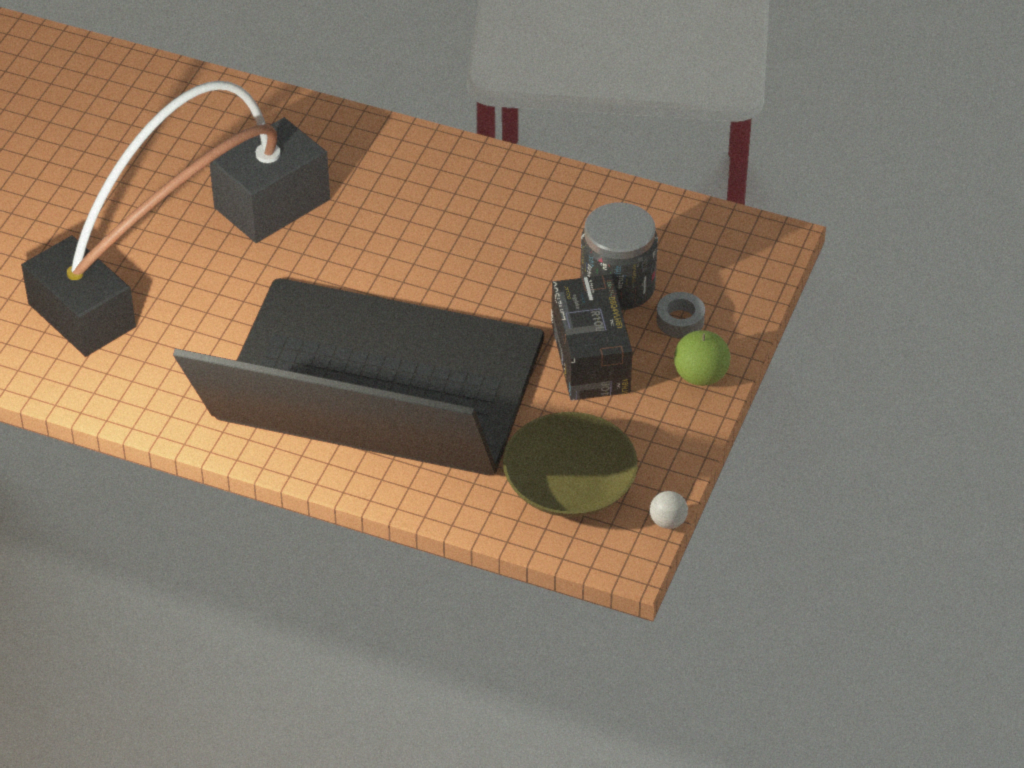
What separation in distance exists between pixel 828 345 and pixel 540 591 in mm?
669

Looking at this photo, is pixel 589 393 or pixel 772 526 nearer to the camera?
pixel 589 393

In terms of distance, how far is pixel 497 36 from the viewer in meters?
4.317

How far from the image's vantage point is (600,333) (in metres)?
3.141

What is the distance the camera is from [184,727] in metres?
4.025

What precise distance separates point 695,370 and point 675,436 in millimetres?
77

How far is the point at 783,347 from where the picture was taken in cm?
451.6

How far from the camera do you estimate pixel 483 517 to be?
3.054 m

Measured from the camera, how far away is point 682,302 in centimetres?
325.0

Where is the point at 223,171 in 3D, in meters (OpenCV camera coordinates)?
(-0.330, -0.243, 3.300)

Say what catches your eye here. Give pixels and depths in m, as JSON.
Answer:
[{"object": "jar", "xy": [621, 251], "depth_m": 3.188}, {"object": "bowl", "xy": [570, 463], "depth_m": 3.100}]

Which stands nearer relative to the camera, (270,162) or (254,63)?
(270,162)

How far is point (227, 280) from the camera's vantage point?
3.292 meters

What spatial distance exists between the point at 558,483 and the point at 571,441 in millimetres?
55

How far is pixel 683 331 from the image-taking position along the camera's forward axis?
3223 mm

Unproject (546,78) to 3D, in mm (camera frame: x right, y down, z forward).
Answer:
(51, -451, 4253)

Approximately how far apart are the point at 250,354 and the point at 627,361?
42.1cm
